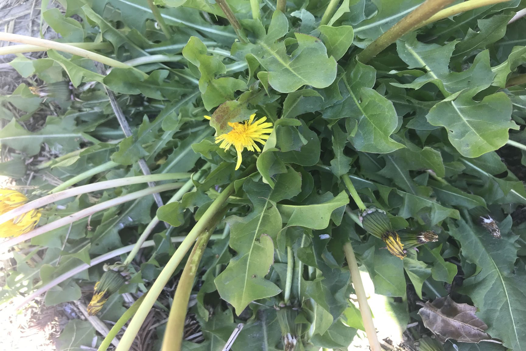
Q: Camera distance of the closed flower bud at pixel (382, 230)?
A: 177 mm
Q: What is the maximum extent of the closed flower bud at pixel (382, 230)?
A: 31 mm
